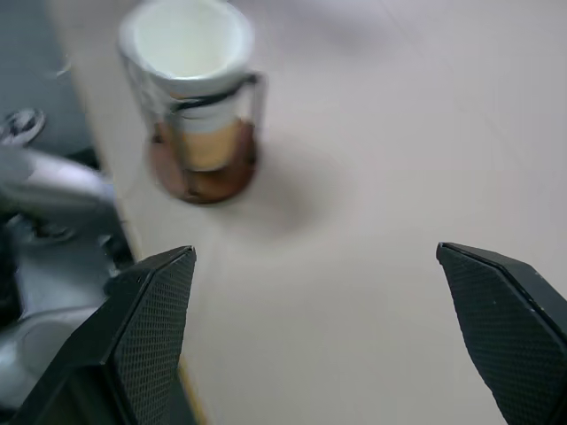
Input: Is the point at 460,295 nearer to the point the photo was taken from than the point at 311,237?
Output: Yes
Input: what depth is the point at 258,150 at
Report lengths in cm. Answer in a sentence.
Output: Measured from the camera, the point at 258,150 is 34.9 centimetres away.
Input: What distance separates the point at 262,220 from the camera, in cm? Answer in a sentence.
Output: The image puts the point at 262,220 at a depth of 32.5 centimetres.
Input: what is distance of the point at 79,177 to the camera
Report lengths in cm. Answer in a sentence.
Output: Seen from the camera, the point at 79,177 lies at a depth of 49.8 centimetres.
